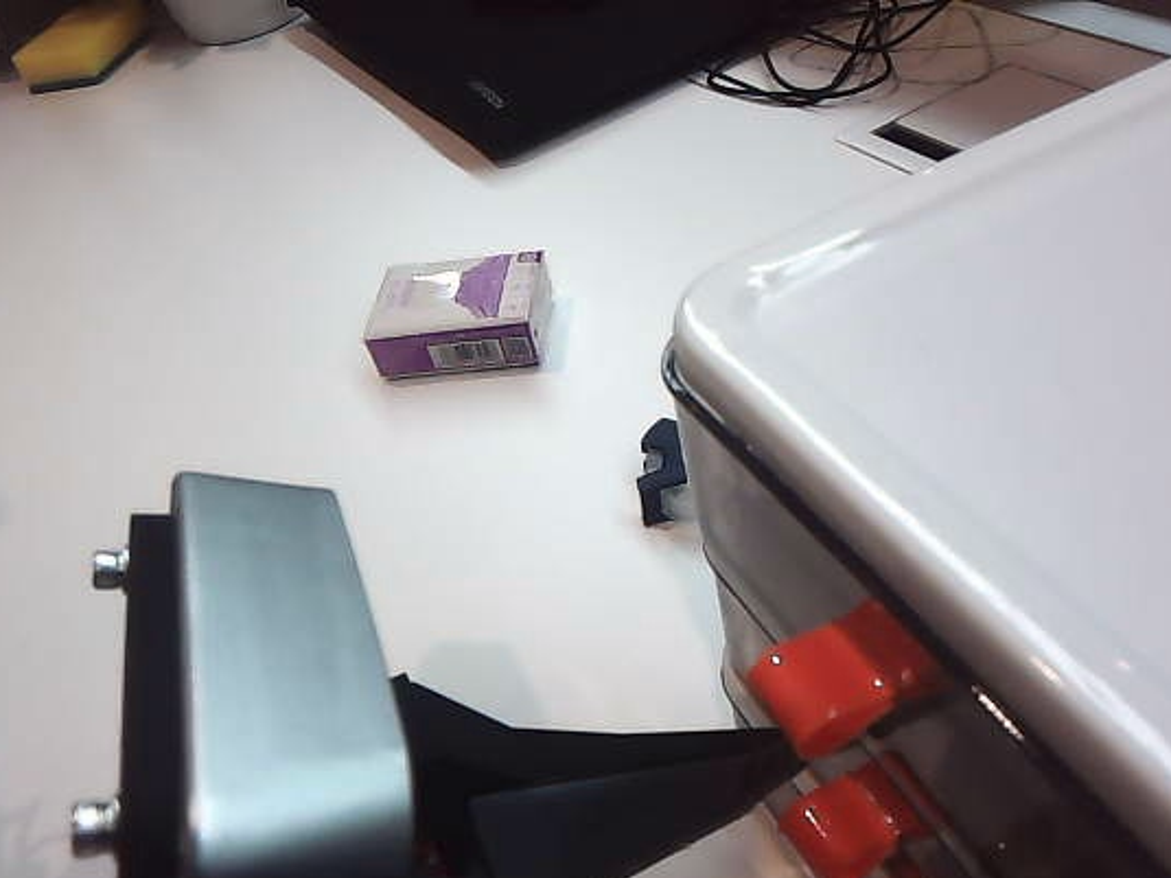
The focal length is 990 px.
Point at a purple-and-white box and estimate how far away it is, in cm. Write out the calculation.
Location: (458, 316)
Edge pixels: (369, 323), (549, 306)
Size in the image = sqrt((549 - 369)^2 + (323 - 306)^2) = 181 px
Actual size ≈ 8.0 cm
Distance from the camera = focal length * actual size / size in the image = 990 * 8.0 / 181 = 43.8 cm
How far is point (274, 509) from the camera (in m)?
0.128
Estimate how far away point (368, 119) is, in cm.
66.3
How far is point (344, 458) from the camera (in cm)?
42.4
